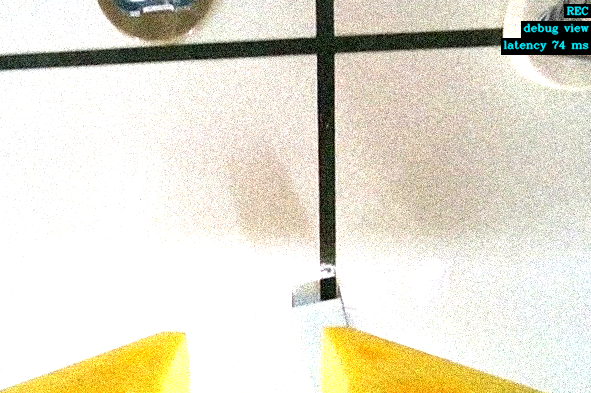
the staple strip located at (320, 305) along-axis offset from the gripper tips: 1.3 in
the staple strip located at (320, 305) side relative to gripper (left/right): right
